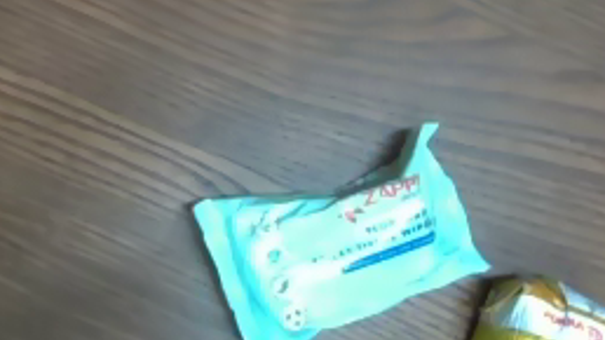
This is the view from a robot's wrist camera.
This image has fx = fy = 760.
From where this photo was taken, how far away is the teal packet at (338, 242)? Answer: Approximately 354 mm.
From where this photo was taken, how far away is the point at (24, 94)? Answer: Approximately 358 mm.
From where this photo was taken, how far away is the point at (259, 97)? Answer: Approximately 385 mm.
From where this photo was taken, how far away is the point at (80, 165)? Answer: Approximately 361 mm.
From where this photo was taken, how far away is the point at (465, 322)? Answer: Approximately 397 mm.
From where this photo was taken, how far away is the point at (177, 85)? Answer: Approximately 376 mm.
